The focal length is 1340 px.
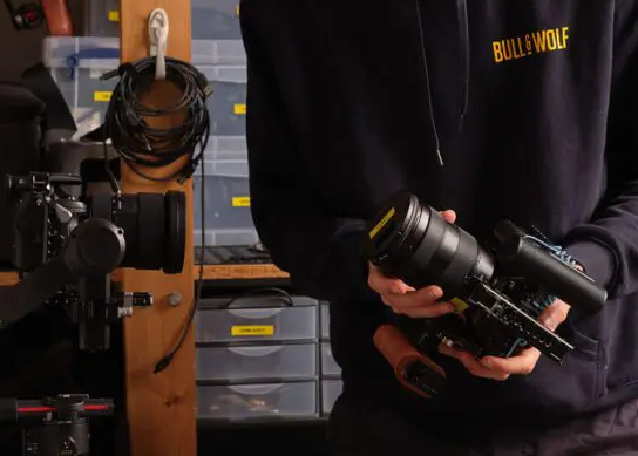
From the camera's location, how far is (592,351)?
155 cm

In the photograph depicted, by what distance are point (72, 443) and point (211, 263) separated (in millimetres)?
610

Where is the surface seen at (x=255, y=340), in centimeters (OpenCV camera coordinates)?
(-12, 21, 257)

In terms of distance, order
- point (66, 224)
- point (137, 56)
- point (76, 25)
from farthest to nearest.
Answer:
1. point (76, 25)
2. point (137, 56)
3. point (66, 224)

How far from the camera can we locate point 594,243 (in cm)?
145

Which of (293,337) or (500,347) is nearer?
(500,347)

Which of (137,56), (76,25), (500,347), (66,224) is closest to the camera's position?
(500,347)

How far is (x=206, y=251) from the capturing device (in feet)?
8.38

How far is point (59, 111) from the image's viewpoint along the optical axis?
256 cm

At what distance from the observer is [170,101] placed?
2.30 m

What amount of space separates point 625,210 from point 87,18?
151 centimetres

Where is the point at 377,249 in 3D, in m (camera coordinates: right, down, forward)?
(0.06, 0.02, 1.36)

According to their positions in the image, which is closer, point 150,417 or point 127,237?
point 127,237

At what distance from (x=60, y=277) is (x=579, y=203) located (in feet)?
2.23

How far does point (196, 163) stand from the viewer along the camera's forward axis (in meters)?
2.30

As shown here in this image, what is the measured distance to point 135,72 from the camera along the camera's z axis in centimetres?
225

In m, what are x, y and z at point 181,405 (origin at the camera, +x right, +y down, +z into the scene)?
(-0.24, 0.31, 2.39)

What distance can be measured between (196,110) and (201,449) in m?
0.71

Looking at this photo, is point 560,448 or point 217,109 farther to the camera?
point 217,109

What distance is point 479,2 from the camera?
1.56m

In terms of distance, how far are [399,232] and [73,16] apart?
5.79 ft

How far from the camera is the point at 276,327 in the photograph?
258 cm

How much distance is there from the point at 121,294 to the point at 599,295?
2.47 ft
